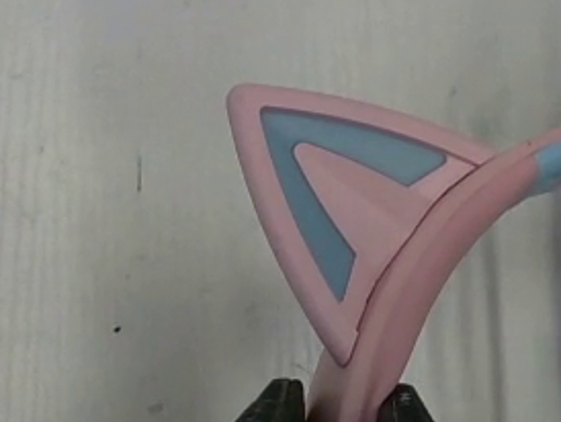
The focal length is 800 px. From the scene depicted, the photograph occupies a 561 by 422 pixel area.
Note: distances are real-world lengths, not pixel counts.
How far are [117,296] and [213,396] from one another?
3.6 centimetres

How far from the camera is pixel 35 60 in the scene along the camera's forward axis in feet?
0.733

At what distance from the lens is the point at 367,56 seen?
0.245 meters

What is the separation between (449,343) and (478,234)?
0.294ft

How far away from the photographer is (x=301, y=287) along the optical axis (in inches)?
5.50

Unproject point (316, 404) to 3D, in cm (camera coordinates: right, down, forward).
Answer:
(0.6, 3.3, 13.5)

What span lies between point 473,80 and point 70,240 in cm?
13.0

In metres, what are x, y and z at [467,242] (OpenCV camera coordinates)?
(0.034, 0.006, 0.145)

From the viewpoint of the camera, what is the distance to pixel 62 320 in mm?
208

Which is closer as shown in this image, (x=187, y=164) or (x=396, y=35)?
(x=187, y=164)

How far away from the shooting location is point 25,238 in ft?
0.693

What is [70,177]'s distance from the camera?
0.218 m

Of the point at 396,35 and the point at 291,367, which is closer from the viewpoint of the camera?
the point at 291,367

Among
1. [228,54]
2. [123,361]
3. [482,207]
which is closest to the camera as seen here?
[482,207]

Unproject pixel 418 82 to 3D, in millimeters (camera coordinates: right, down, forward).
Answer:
(42, -39, 247)

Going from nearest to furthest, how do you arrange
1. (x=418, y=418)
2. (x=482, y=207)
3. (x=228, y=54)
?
(x=418, y=418) → (x=482, y=207) → (x=228, y=54)

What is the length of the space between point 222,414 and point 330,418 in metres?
0.086

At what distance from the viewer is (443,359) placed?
8.93 inches

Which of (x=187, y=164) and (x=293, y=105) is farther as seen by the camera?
(x=187, y=164)

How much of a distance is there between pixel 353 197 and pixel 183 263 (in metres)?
0.083

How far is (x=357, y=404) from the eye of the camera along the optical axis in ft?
0.420

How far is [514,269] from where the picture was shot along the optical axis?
0.784 feet
